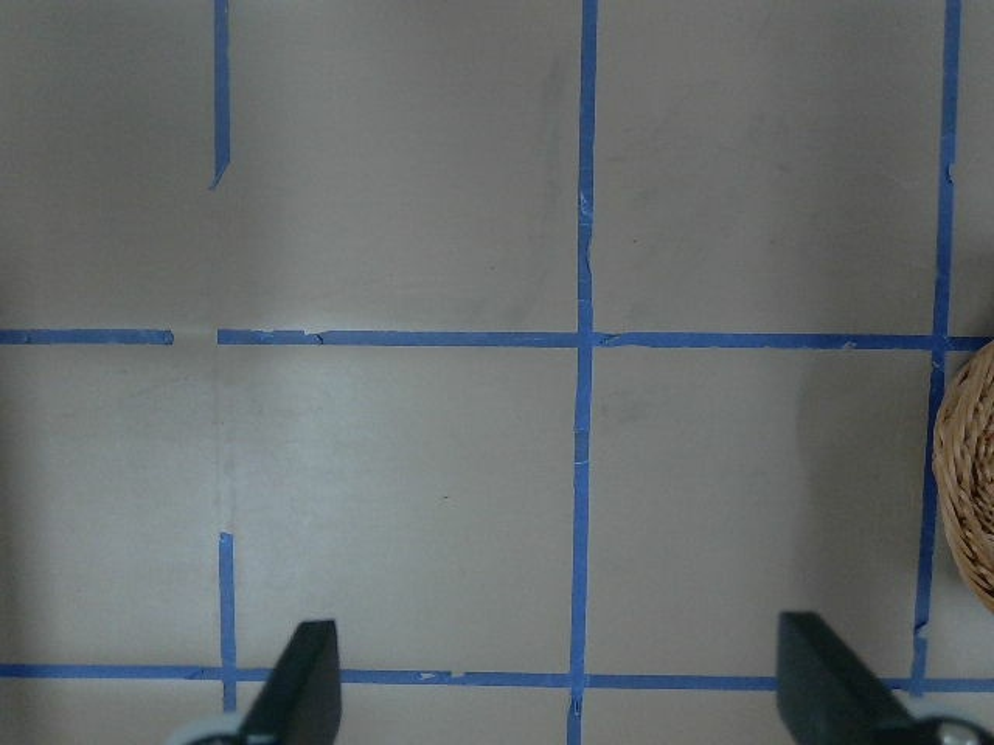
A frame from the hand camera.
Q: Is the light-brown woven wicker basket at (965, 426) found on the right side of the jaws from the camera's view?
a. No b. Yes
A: b
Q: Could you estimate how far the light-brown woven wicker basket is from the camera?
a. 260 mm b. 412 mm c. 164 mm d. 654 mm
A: b
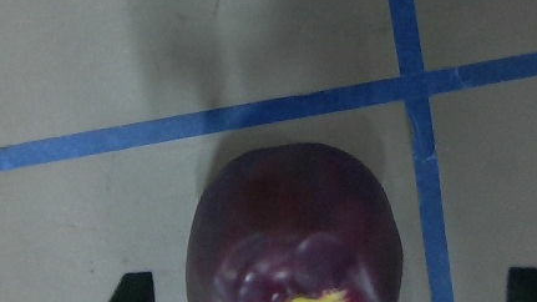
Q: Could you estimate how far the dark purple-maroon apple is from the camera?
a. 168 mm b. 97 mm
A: a
